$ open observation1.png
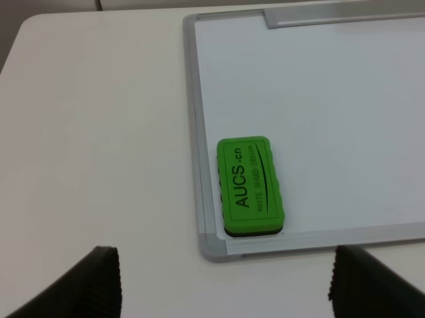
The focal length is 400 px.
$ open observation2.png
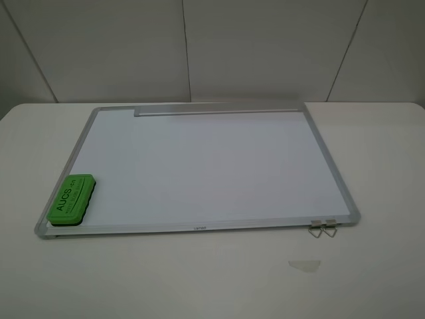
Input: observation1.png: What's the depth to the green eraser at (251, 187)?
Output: Approx. 401 millimeters.
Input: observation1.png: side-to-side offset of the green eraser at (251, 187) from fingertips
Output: Right: 34 millimeters.
